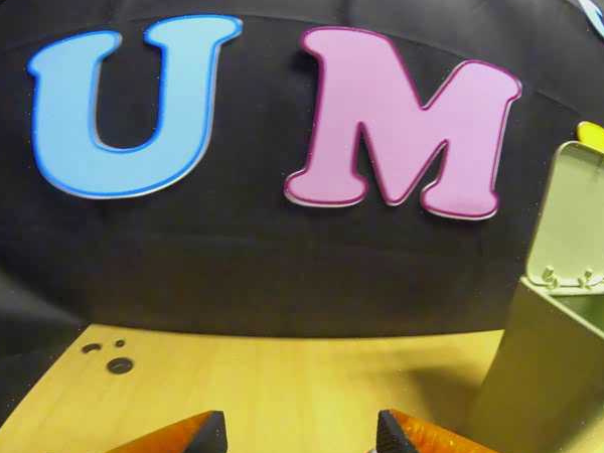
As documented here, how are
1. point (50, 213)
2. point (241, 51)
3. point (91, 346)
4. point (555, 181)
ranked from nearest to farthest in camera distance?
point (555, 181) → point (241, 51) → point (50, 213) → point (91, 346)

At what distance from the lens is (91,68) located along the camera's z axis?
0.359 m

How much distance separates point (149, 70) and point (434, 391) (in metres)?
0.727

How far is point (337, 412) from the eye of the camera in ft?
1.326

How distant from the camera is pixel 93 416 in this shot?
32.7cm

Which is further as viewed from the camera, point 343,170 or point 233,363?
point 233,363

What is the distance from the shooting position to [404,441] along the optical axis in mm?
96

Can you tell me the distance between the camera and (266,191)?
0.458 meters

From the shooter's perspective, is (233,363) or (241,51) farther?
(233,363)

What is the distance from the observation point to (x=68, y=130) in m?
0.384

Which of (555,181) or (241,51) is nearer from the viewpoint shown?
(555,181)

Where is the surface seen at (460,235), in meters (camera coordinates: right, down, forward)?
(0.259, 0.008, 0.484)

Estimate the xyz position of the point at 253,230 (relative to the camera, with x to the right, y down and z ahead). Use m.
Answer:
(-0.073, 0.005, 0.479)

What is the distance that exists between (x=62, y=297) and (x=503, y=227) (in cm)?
83.0

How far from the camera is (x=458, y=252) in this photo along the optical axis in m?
0.497

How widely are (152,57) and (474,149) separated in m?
0.495

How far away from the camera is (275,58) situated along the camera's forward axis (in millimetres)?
396

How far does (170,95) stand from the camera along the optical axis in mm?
394

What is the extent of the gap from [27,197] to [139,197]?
0.765 feet

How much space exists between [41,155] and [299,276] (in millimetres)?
493

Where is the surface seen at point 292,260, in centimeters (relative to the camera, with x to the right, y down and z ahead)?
(-1.5, 6.0, 50.4)

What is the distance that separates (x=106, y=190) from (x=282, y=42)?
35.3 cm

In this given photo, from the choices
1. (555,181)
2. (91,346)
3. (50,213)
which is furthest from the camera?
(91,346)
